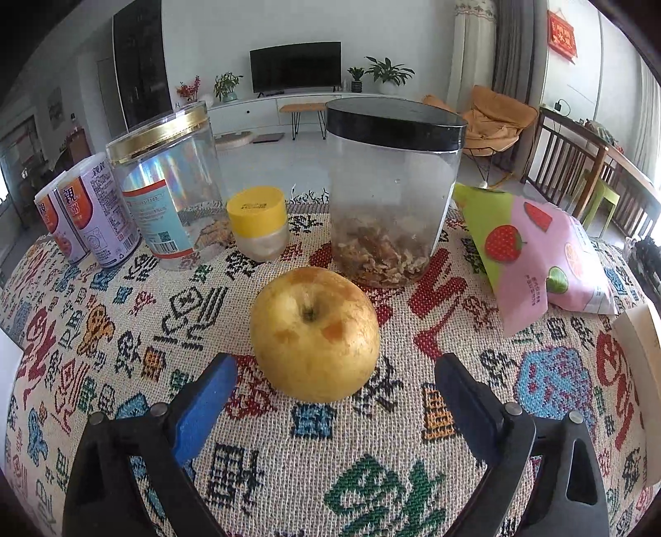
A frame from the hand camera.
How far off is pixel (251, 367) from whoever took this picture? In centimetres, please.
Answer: 14.1
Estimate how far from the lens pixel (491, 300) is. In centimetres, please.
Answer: 16.8
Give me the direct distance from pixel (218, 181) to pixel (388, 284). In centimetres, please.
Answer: 16.1
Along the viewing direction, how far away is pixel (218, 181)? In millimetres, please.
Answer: 186
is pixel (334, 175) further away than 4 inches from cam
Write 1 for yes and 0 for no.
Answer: 1
